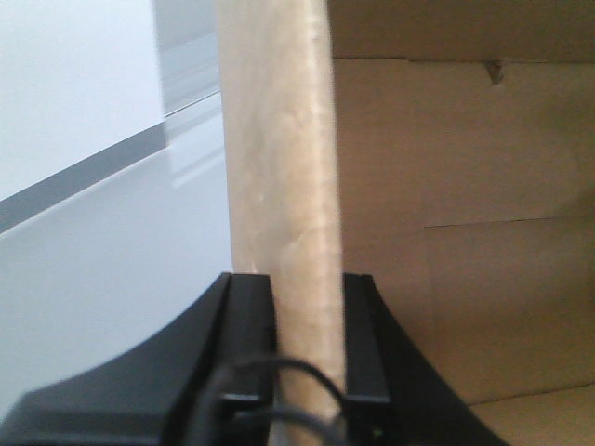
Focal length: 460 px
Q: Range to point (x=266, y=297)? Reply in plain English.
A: The depth of point (x=266, y=297) is 10 centimeters.
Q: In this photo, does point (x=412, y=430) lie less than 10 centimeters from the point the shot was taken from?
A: Yes.
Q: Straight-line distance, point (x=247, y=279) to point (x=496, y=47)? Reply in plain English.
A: From point (x=247, y=279) to point (x=496, y=47) it is 32 centimeters.
